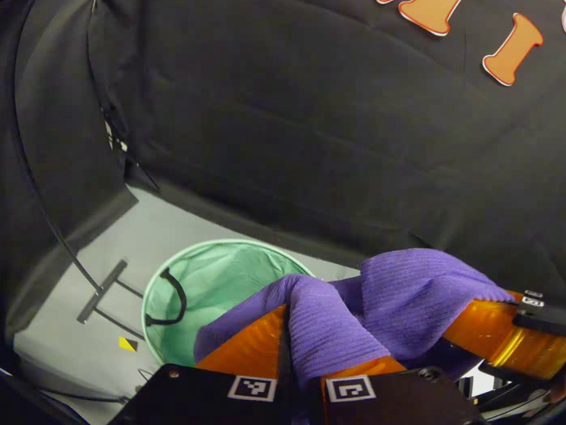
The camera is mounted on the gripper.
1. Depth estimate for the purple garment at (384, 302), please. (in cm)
The purple garment at (384, 302) sits about 13.6 centimeters away.
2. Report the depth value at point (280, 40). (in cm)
Roughly 47.6 centimeters.
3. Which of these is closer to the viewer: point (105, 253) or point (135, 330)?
Point (135, 330) is closest.
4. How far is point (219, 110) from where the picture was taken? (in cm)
It's 65.4 centimeters away.
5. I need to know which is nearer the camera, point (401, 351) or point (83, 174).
The closer one is point (401, 351).
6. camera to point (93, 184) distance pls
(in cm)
The camera is 74.2 centimeters from point (93, 184).
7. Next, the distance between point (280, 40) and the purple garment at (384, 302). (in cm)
Close to 61.9 centimeters.
